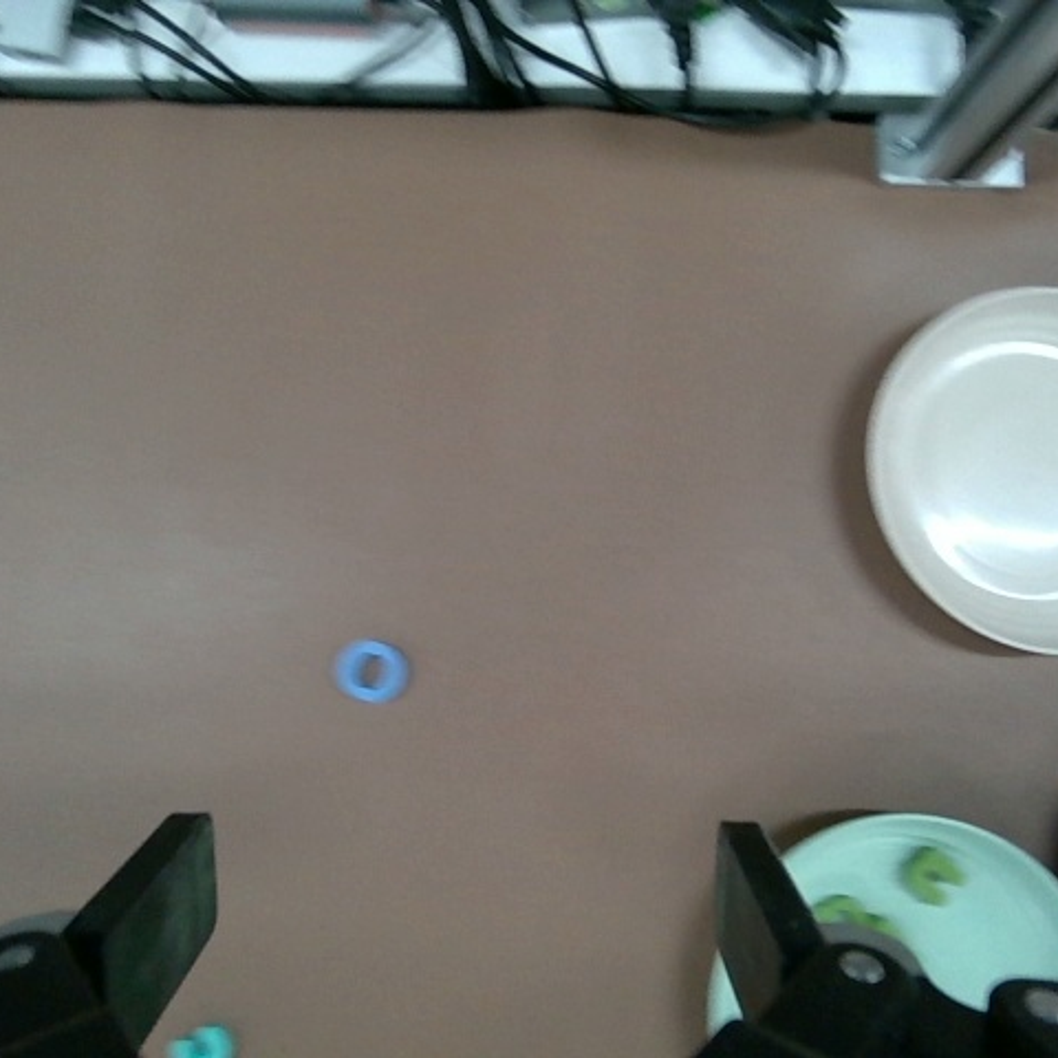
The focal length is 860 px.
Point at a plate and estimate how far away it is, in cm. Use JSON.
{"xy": [1045, 428], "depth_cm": 47.2}
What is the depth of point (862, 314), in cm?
48.2
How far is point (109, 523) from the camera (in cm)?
46.2
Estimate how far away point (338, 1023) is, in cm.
43.4
